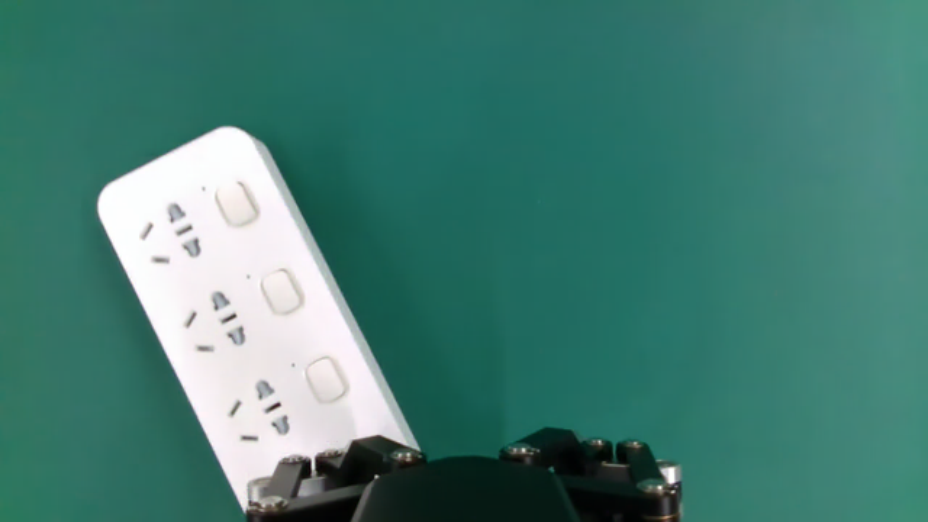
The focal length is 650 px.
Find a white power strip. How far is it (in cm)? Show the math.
Location: (208, 231)
Edge pixels: (170, 360), (332, 279)
Size in pixels = √((332 − 170)² + (360 − 279)²) = 181 px
Actual size ≈ 7.6 cm
Distance from the camera = focal length × actual size ÷ size in pixels = 650 × 7.6 ÷ 181 = 27.3 cm
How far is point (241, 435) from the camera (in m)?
0.279
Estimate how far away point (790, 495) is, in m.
0.306
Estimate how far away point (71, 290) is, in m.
0.307
